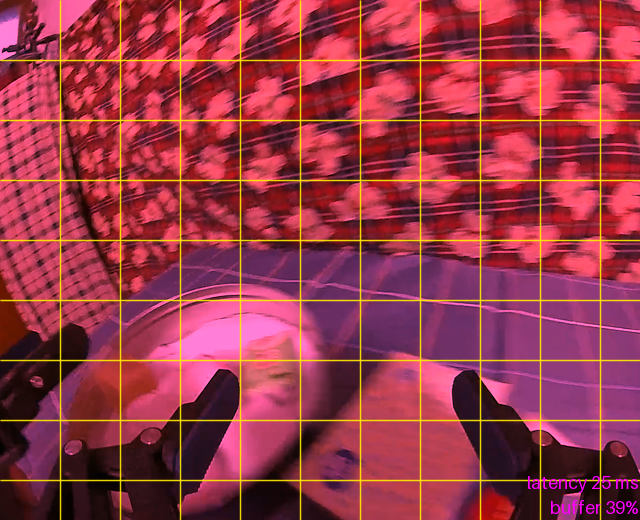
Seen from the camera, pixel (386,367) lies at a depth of 8.0 in.
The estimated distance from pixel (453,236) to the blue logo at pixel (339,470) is 13.4 in.
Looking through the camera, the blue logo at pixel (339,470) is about 5.6 in away.
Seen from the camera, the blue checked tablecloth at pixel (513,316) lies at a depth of 11.2 in.
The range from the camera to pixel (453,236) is 15.4 in.
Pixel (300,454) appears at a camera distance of 6.3 in.
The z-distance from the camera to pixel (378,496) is 4.8 in.
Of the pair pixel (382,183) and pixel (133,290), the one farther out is pixel (133,290).
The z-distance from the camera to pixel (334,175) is 16.2 in.
